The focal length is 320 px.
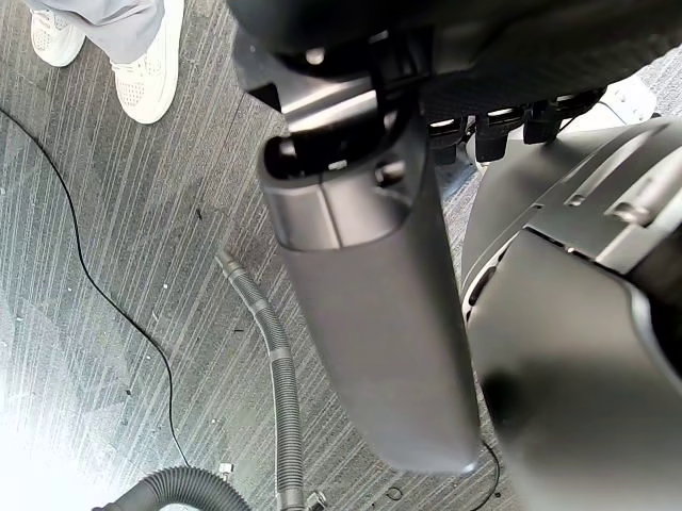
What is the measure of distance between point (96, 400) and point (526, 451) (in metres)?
1.22

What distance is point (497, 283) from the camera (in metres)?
0.11

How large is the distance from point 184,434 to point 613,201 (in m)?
1.11

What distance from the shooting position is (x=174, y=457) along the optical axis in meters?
0.96

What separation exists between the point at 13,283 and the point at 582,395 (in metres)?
1.29

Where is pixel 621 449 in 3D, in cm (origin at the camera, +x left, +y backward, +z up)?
(-5.8, -6.8, -4.1)

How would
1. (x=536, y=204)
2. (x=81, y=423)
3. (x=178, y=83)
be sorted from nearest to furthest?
(x=536, y=204) → (x=178, y=83) → (x=81, y=423)

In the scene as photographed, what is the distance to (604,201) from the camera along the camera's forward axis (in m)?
0.09

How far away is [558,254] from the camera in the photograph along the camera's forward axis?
0.290 ft

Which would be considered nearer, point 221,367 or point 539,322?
point 539,322

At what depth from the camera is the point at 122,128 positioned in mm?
741

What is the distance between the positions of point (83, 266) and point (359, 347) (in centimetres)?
105.1

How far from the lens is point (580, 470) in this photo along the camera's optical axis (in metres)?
0.07

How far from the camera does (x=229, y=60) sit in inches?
26.39

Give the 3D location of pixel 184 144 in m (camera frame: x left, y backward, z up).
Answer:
(0.367, -0.726, 0.261)

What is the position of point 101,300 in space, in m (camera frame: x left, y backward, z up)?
(0.661, -0.865, -0.110)

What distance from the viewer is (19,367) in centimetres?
95.3

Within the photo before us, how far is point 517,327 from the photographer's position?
0.10 meters

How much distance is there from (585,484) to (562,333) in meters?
0.03

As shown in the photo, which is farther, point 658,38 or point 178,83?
point 178,83

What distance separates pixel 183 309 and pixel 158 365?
21.3 cm

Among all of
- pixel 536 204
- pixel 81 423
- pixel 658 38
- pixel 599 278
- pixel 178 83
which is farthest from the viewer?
pixel 81 423
